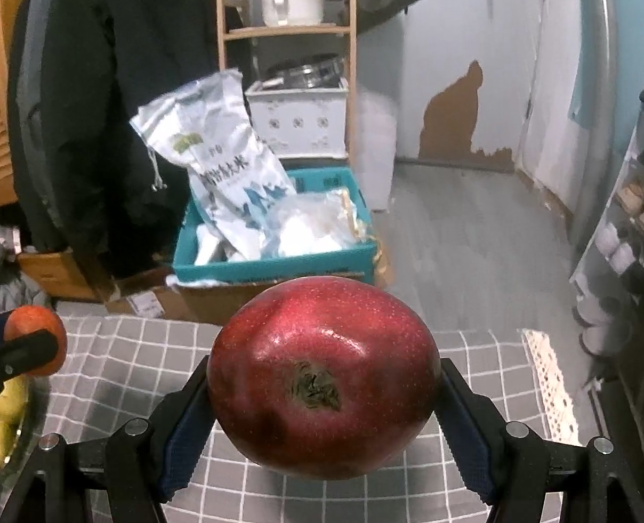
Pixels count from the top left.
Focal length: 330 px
Question: I want to know how far pixel x=307, y=417 is from the camera. Answer in a sentence.
Answer: Measured from the camera, pixel x=307, y=417 is 7.2 centimetres away.

Question: From where this photo was taken, how far away is pixel x=144, y=148? Answer in a sentence.
Answer: From where the picture was taken, pixel x=144, y=148 is about 57.6 centimetres away.

Question: Find the distance between pixel x=600, y=183 and the camera. Answer in a sentence.
Answer: Relative to the camera, pixel x=600, y=183 sits at a depth of 91.1 centimetres.

Question: What's the 3D distance pixel x=307, y=417 to pixel x=144, y=148? Answer in a sentence.
Answer: The segment joining pixel x=307, y=417 and pixel x=144, y=148 has a length of 67.5 centimetres.

